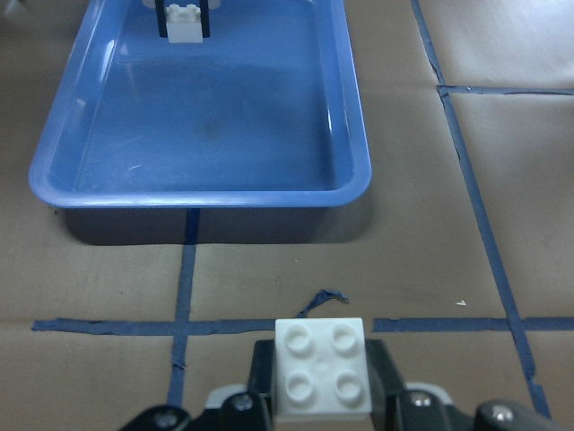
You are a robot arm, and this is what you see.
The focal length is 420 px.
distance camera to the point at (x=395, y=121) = 401 mm
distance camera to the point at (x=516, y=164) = 377 mm
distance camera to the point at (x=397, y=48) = 459 mm
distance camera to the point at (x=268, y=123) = 392 mm
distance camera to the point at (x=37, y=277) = 305 mm
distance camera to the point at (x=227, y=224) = 333 mm
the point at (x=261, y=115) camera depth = 397 mm
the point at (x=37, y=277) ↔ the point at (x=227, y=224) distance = 144 mm
